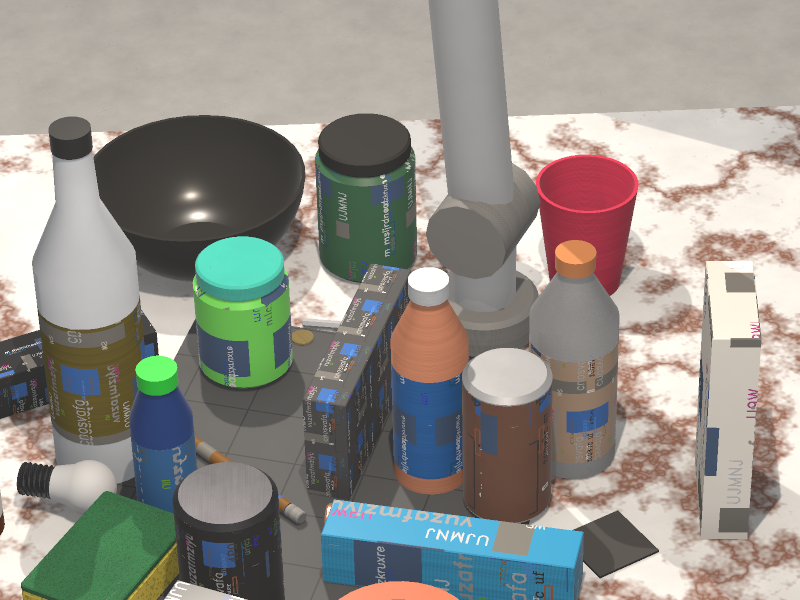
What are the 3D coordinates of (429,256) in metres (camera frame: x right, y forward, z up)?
(0.025, 2.380, 0.037)

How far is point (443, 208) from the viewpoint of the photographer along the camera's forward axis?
219.6cm

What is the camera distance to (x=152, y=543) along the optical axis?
204.2cm

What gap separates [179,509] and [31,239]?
0.516 metres

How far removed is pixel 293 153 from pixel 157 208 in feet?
0.439

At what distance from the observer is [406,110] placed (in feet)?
12.018

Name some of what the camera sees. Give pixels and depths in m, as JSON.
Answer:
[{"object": "box", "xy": [727, 399], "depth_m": 2.009}, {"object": "jar", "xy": [365, 195], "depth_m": 2.291}]

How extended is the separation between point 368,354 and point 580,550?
0.230m

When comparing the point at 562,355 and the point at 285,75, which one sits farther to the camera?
the point at 285,75

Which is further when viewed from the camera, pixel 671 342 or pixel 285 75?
pixel 285 75

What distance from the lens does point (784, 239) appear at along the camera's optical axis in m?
2.389

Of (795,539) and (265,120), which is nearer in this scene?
(795,539)

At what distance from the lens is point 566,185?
7.641 feet

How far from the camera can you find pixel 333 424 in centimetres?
208.9

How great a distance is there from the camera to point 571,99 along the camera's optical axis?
12.059ft

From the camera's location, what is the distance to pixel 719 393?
2006 millimetres

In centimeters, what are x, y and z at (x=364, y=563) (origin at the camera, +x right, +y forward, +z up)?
(-2.6, 203.9, -19.0)

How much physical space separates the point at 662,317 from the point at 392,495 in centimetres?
30.9
